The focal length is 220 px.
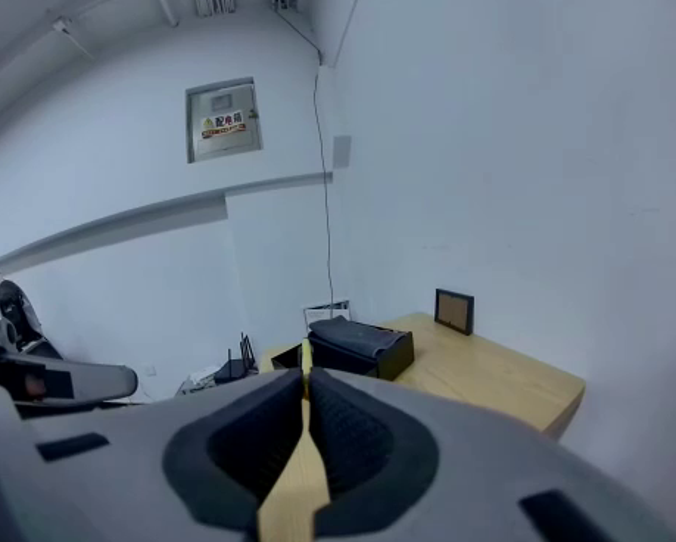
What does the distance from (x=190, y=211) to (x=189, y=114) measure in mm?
655

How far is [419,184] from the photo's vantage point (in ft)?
2.331

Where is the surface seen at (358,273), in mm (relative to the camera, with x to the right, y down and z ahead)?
(126, 13, 1353)

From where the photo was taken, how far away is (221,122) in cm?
109.8

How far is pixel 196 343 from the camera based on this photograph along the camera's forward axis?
125.4 cm

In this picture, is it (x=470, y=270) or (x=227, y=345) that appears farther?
(x=227, y=345)

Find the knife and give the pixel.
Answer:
(305, 358)

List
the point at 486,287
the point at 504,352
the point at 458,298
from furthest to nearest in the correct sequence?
1. the point at 458,298
2. the point at 486,287
3. the point at 504,352

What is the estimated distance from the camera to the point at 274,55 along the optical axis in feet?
3.582

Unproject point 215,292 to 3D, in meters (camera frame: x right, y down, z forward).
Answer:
(-0.766, 0.142, 1.267)

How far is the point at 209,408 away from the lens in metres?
0.058

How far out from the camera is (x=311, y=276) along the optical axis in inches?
52.22

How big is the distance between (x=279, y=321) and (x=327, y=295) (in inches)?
13.35

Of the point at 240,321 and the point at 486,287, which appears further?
the point at 240,321

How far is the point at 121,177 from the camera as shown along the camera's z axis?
3.054 feet

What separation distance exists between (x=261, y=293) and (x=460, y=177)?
1.130 m

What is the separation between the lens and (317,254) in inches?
52.10

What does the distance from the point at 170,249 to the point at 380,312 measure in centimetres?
134.3
